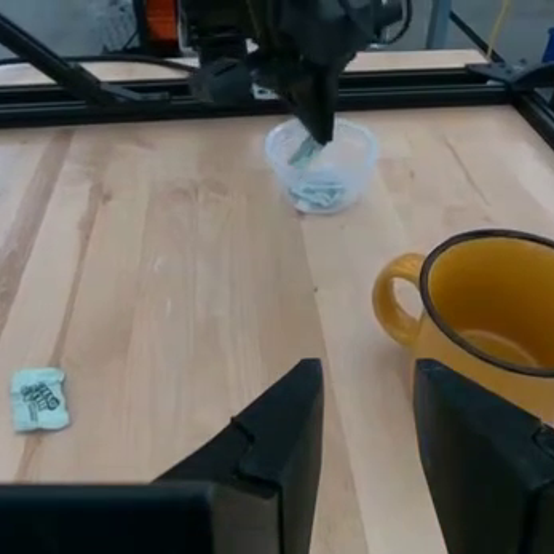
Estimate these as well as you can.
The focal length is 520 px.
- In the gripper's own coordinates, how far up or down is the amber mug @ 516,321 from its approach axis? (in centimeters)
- Down: 8.8 cm.
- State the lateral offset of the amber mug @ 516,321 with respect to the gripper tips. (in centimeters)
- Right: 12.6 cm.
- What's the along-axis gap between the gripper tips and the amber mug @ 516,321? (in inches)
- 8.9 in.
